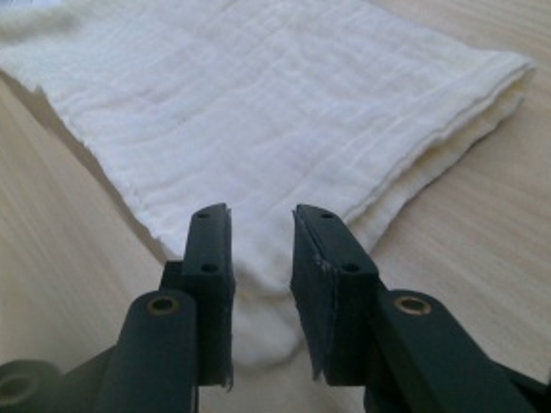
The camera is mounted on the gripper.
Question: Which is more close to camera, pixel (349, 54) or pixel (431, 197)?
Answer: pixel (431, 197)

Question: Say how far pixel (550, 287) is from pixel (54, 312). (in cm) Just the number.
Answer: 15.4

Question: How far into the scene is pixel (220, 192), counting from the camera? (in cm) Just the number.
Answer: 14.3

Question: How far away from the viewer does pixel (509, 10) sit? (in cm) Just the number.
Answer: 19.0

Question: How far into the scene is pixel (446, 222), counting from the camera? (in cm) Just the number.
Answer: 13.9

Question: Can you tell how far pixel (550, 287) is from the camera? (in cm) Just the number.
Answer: 12.5

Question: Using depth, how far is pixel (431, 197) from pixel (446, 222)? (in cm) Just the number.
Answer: 1.0

